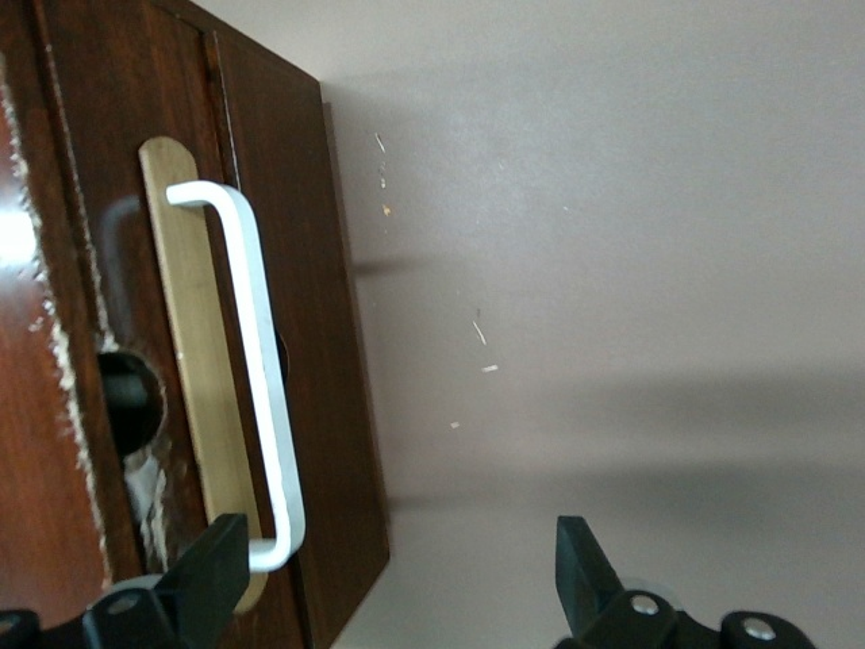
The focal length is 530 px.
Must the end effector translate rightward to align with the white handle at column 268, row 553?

no

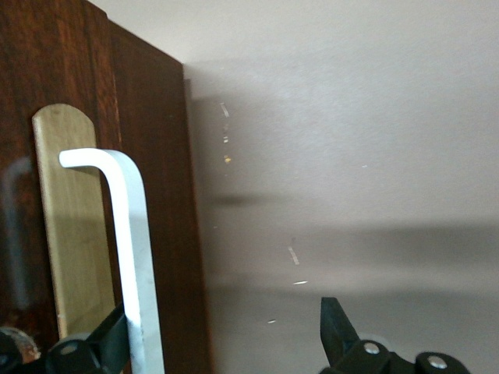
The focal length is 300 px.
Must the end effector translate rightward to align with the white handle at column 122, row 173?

no

